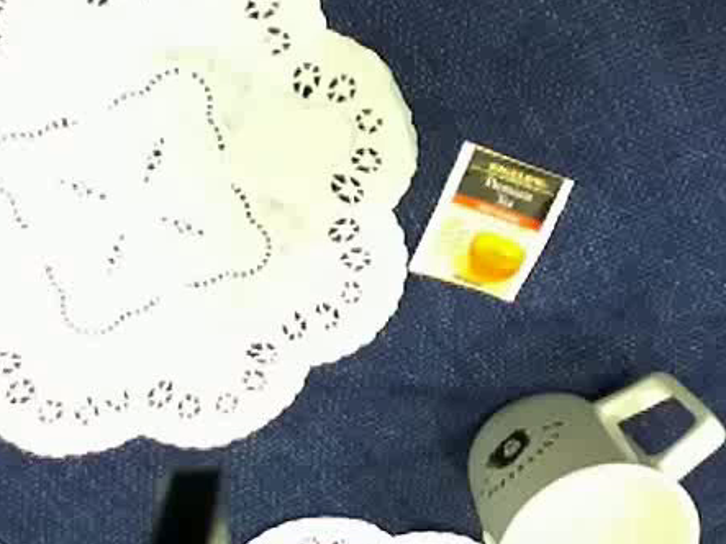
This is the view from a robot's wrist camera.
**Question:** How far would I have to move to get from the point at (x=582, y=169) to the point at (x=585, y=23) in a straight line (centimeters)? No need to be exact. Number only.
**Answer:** 7

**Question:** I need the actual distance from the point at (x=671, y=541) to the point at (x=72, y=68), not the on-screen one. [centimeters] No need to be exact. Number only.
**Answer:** 34

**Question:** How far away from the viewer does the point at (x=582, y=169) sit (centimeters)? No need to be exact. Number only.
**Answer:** 56

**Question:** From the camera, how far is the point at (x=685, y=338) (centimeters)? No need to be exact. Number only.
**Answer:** 60

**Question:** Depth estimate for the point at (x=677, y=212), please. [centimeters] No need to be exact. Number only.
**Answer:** 58

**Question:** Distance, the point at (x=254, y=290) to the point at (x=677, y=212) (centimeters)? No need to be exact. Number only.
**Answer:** 20

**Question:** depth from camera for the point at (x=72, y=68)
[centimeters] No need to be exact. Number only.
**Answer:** 50

